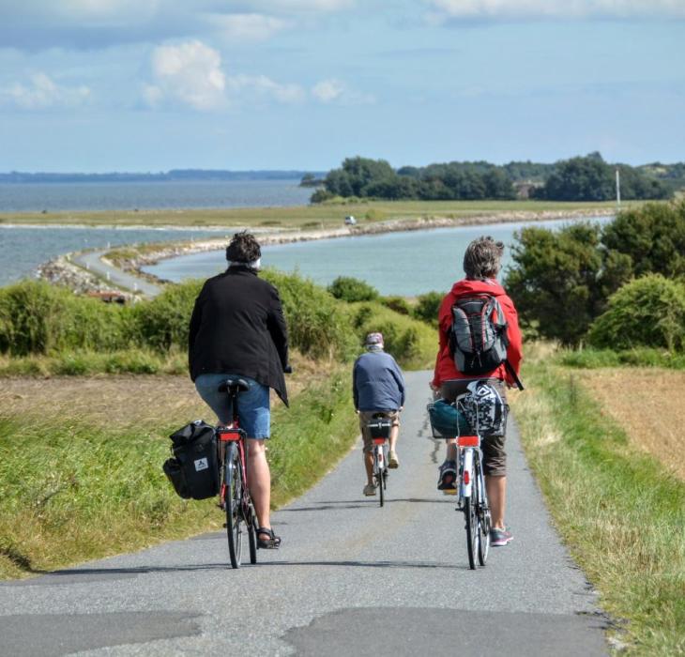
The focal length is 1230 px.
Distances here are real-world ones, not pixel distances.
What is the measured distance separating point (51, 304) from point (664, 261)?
47.3 meters

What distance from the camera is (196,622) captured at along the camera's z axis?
238 inches

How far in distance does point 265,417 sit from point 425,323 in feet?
193

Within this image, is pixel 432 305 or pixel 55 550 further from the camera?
pixel 432 305

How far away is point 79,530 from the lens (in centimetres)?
890

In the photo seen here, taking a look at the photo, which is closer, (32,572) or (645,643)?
(645,643)

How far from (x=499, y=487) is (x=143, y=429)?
636cm

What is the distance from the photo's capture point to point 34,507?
902 cm

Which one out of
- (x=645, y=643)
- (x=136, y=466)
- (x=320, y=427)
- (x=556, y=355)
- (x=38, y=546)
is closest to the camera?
(x=645, y=643)

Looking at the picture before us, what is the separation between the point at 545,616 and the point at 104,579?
270cm

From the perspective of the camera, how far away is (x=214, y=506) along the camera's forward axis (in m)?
11.1

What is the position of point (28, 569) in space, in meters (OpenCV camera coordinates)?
(-2.01, 1.54, 7.87)

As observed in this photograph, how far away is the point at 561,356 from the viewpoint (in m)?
43.8

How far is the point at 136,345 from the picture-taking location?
3434 cm

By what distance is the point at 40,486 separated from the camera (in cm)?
936

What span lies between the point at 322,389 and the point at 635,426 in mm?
7369

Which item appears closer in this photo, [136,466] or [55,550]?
[55,550]

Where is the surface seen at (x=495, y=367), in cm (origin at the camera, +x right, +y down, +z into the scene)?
(95, 24, 763)

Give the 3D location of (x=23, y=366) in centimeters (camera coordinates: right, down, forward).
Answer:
(-787, 94, 3042)

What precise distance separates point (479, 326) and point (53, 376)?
924 inches

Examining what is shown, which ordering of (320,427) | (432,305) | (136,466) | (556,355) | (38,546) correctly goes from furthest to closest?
(432,305)
(556,355)
(320,427)
(136,466)
(38,546)

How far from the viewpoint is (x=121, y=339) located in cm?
3450

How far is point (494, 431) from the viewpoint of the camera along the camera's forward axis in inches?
300
